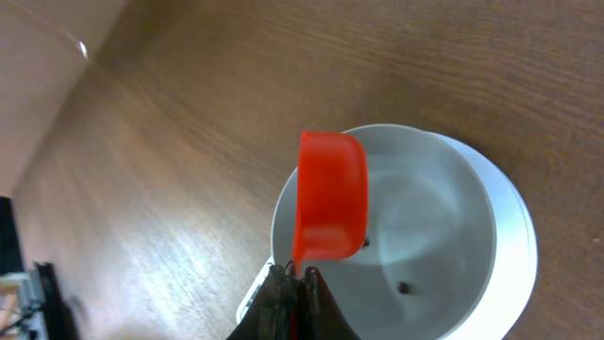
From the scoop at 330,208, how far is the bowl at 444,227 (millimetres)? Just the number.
112
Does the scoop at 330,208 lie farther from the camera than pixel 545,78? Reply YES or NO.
NO
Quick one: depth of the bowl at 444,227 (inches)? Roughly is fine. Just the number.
7
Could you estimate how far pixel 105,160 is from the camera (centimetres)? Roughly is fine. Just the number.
53
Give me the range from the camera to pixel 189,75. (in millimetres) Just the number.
472
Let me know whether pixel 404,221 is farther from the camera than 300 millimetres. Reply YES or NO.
NO
